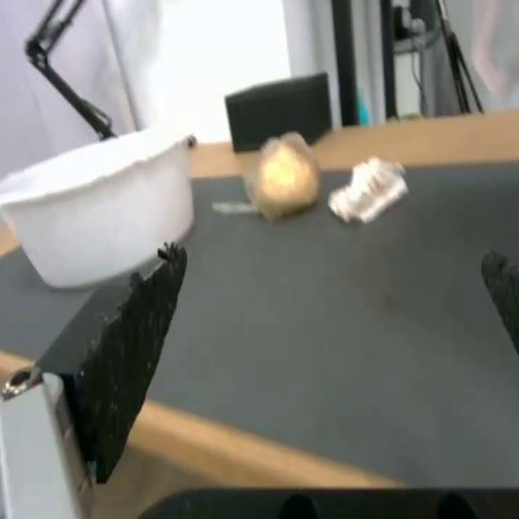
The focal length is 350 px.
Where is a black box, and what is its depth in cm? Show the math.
Position in the image: (267, 110)
Endpoints: (229, 123), (329, 106)
Apparent size = √((329 - 229)² + (123 - 106)²) = 101 px
Physical size ≈ 22.0 cm
Depth = focal length · physical size / apparent size = 350 · 22.0 / 101 = 76.2 cm
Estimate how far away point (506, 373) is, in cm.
20.4
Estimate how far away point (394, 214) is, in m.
0.385
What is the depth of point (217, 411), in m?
0.226
